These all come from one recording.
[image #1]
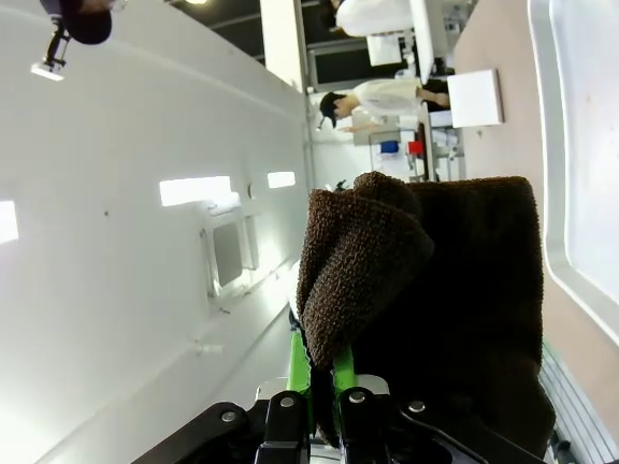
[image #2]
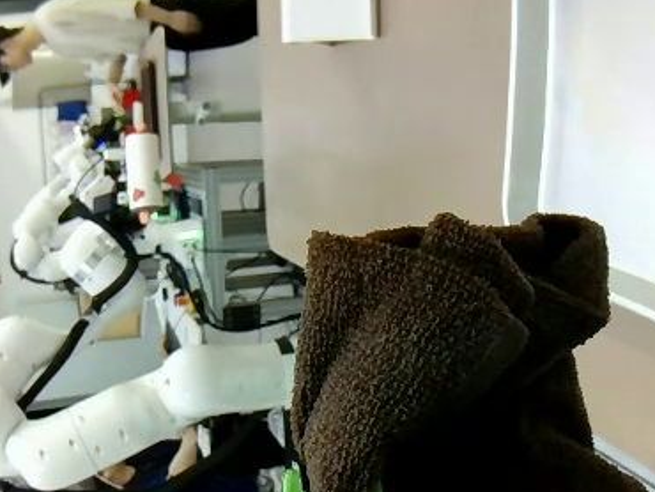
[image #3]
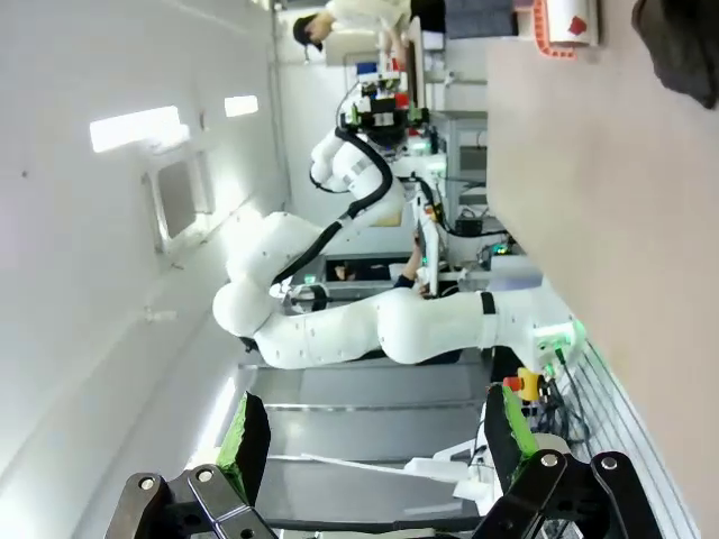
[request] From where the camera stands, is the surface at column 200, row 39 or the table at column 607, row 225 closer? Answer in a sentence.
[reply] The table at column 607, row 225 is closer.
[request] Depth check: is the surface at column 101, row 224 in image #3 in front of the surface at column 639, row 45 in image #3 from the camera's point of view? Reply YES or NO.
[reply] NO.
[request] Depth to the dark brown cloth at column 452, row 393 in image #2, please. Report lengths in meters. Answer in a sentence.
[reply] I'd say 0.12 metres.
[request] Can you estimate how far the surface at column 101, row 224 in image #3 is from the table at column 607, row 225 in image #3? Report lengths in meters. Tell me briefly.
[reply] Best guess: 2.34 metres.
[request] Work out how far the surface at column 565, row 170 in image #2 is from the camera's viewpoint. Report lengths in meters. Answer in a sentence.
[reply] The surface at column 565, row 170 in image #2 sits about 0.47 metres away.
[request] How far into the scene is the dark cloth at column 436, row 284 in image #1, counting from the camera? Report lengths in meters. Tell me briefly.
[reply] Somewhere near 0.14 metres.
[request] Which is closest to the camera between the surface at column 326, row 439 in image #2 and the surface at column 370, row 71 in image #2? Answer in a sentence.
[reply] Pretty sure it's the surface at column 326, row 439 in image #2.
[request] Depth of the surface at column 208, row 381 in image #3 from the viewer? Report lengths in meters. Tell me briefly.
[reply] 3.21 metres from the camera.
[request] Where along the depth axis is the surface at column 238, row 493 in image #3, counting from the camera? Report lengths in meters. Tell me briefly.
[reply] About 0.08 metres.
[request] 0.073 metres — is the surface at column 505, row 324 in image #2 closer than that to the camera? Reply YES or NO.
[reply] NO.
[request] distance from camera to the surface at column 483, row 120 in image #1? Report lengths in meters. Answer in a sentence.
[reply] I'd say 0.69 metres.
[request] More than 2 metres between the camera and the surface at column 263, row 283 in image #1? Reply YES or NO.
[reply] YES.
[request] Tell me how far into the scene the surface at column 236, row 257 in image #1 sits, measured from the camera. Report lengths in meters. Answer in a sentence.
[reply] It's roughly 3.60 metres from the lens.
